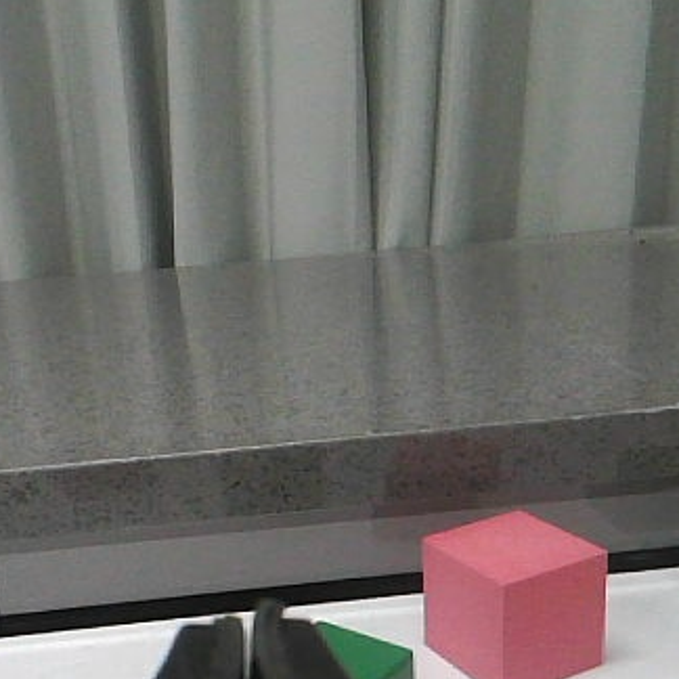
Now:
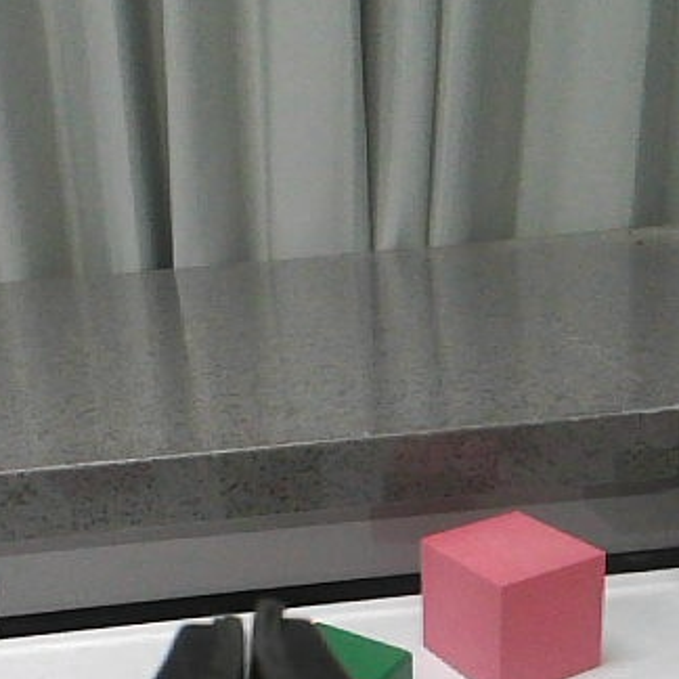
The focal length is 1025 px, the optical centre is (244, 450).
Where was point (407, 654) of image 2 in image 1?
[409, 653]
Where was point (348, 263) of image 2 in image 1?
[350, 261]
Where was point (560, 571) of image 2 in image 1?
[562, 569]
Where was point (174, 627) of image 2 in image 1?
[175, 626]
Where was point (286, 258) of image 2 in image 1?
[287, 257]
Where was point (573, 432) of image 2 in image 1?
[575, 431]
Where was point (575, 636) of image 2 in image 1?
[577, 634]
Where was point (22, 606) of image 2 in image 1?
[23, 605]
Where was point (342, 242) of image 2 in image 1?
[344, 241]
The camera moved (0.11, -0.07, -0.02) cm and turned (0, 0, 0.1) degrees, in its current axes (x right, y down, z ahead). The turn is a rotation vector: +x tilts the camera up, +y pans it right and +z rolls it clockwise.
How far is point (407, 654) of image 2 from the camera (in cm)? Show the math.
Same point in image 1: (409, 653)
Lens distortion: small
With the camera's turn undone = (409, 653) rotated by (0, 0, -0.1) degrees = (409, 653)
Disparity in x = 409 - 407 = 2 px, too small to triangulate
Estimated depth ≈ 41.9 cm
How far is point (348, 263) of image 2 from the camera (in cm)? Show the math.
Same point in image 1: (350, 261)
Lens distortion: small
With the camera's turn undone = (350, 261) rotated by (0, 0, -0.1) degrees = (350, 261)
Disparity in x = 350 - 348 = 2 px, too small to triangulate
Estimated depth ≈ 108.5 cm
